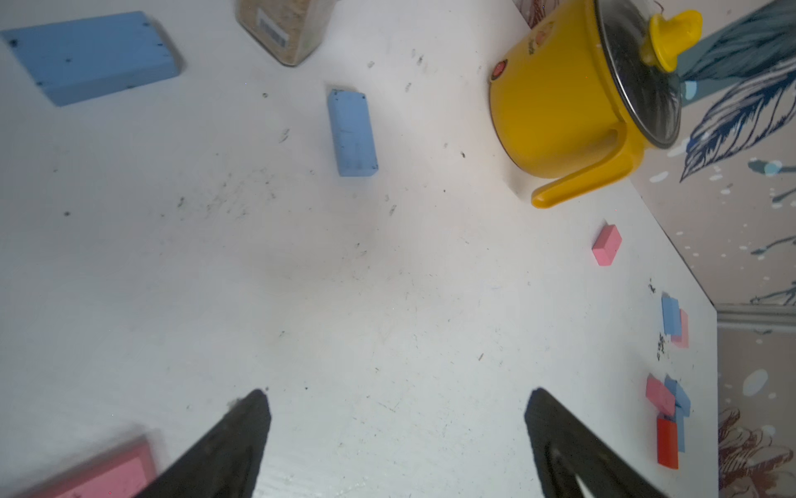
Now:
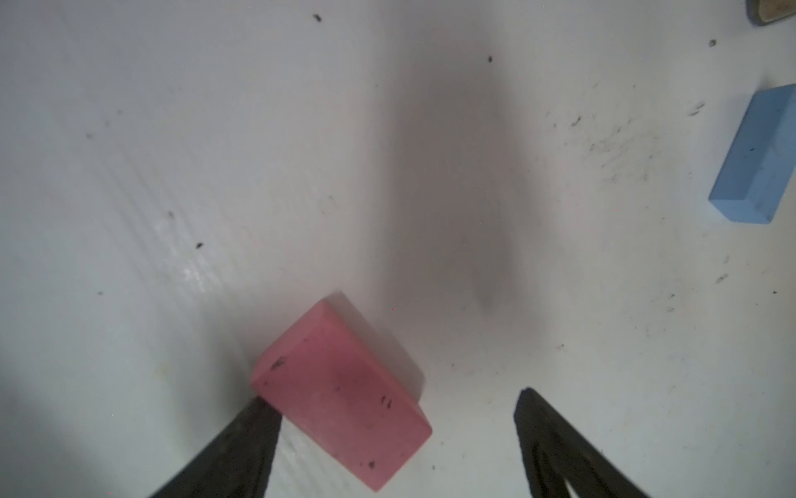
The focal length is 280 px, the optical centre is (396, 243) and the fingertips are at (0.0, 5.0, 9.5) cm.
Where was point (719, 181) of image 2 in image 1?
[338, 162]
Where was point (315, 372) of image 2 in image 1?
out of view
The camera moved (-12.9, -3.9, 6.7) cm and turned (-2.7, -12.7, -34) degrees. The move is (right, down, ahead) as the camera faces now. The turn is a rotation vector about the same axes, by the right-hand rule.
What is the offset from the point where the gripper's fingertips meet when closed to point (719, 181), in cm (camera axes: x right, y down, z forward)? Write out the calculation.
Same point in image 1: (338, 162)
Lens distortion: small
Corrected for the turn = (338, 162) rotated by (2.7, 12.7, 34) degrees = (456, 147)
Shift in x = 456 − 719 = -263 px
Pixels from centre = 456 − 396 = 60 px
Depth = (focal length × move right − pixels from centre × move ahead) / shift = (280 × (-12.9) − 60 × 6.7) / (-263) = (-3612 − 402) / (-263) = -4014 / (-263) = 15.3 cm
Right of the camera ≈ 17.7 cm
Down from the camera ≈ -3.1 cm
From the fingertips = (right, down, depth) − fingertips = (17.7, -3.1, 15.3) − (0.0, 5.0, 9.5) = (17.7, -8.1, 5.8) cm
Between the fingers? no
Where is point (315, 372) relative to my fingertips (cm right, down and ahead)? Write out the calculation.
Same point in image 1: out of view, so can't triangulate
Estimated depth ≈ 8.4 cm
Right of the camera ≈ -2.4 cm
Down from the camera ≈ 3.6 cm
From the fingertips = (right, down, depth) − fingertips = (-2.4, 3.6, 8.4) − (0.0, 5.0, 9.5) = (-2.4, -1.4, -1.1) cm
Between the fingers? no
